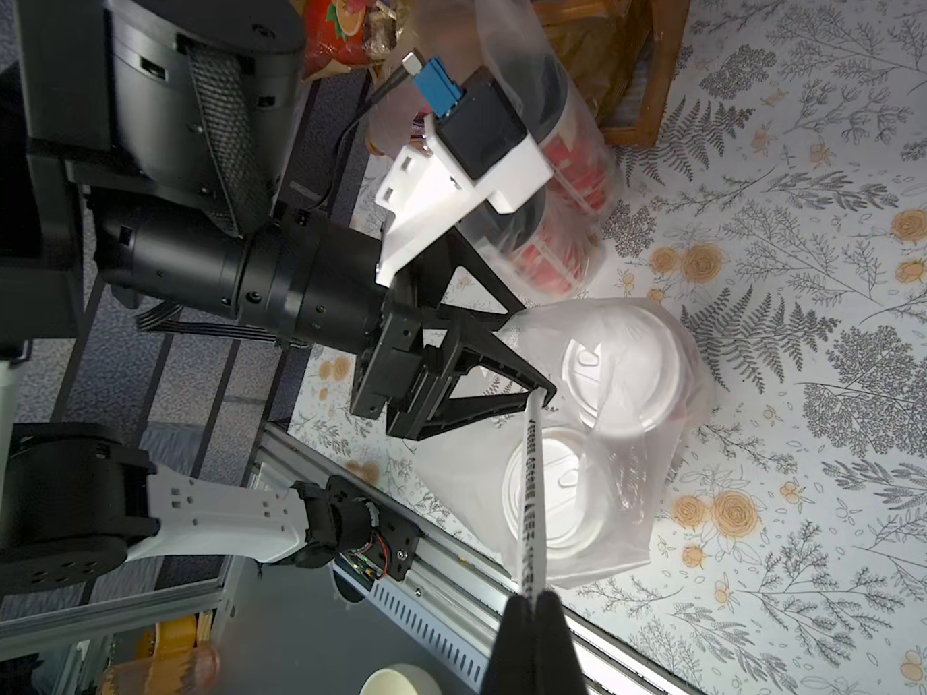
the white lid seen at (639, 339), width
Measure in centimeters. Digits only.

8.1

